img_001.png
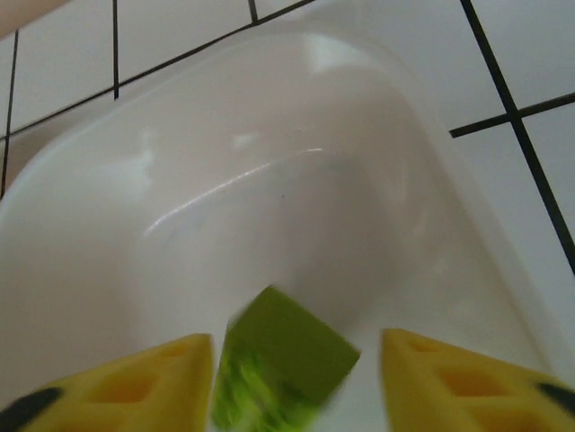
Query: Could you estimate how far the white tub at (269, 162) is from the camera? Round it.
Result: 7 inches
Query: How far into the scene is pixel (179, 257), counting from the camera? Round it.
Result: 7 inches
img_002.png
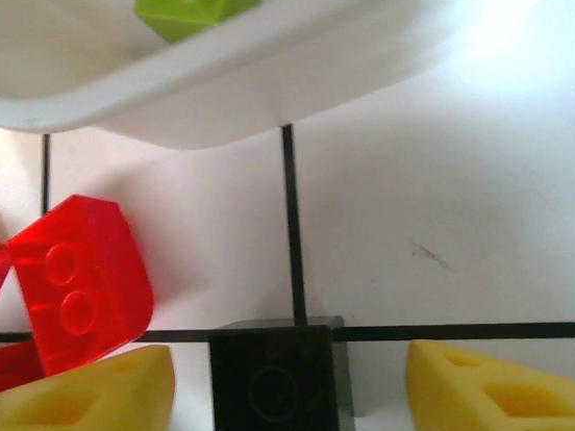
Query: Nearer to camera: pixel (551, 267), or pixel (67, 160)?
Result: Pixel (551, 267)
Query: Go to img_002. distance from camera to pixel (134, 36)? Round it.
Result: 6 inches
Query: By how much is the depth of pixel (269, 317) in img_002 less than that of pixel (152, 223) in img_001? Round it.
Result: 2 inches
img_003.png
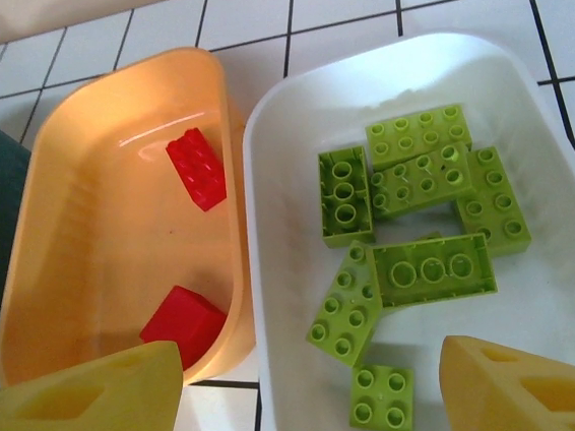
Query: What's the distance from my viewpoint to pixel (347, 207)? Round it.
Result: 10 inches
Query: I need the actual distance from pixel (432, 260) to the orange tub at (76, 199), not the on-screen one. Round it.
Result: 11 inches
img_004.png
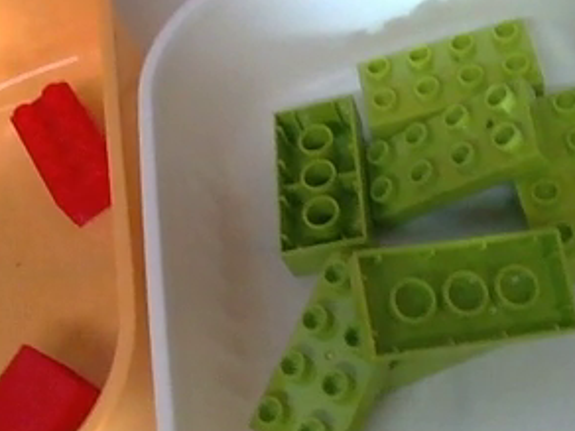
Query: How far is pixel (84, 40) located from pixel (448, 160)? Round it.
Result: 8 inches
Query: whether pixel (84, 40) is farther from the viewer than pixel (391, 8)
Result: Yes
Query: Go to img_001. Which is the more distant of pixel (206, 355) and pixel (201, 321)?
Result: Pixel (201, 321)
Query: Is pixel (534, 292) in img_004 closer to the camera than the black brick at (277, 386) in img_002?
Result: No
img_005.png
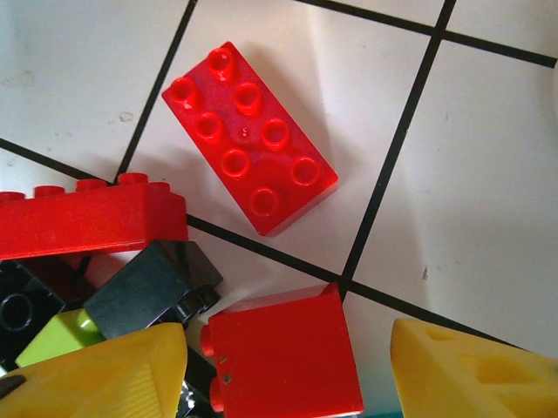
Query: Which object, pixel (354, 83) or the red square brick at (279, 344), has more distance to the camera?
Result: Pixel (354, 83)
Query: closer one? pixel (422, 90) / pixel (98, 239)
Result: Pixel (98, 239)
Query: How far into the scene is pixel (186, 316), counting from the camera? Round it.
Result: 4 inches
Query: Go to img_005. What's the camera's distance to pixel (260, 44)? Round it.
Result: 5 inches
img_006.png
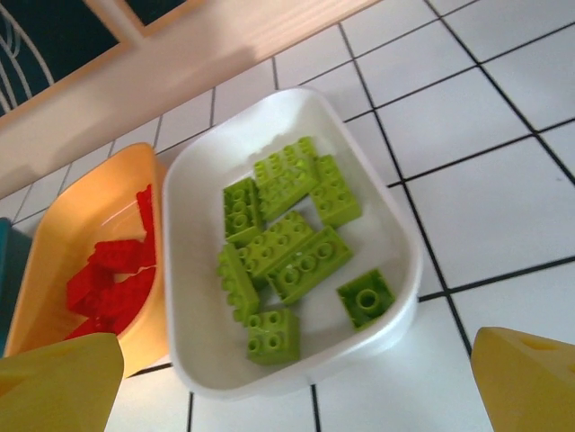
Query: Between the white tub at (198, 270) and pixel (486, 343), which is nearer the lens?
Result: Pixel (486, 343)
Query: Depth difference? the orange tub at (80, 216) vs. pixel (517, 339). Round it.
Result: 14 inches
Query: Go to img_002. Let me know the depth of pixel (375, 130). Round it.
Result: 5 inches
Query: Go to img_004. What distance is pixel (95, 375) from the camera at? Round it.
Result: 12 inches
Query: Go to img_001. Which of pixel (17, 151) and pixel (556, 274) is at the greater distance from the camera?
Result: Pixel (17, 151)
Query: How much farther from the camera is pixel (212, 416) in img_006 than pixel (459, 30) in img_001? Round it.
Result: 4 inches
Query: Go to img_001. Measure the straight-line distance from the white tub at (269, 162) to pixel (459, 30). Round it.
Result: 4 inches
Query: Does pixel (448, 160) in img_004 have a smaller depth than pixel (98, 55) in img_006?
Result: Yes
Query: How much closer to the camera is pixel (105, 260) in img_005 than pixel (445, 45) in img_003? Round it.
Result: 4 inches
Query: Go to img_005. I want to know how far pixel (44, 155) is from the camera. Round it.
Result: 6 inches
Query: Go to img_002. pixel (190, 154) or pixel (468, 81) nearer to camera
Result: Pixel (468, 81)
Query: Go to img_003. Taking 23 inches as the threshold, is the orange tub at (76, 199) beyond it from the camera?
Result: No
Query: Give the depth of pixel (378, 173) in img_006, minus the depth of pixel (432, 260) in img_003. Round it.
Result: 4 inches
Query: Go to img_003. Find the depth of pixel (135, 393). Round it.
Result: 3 inches
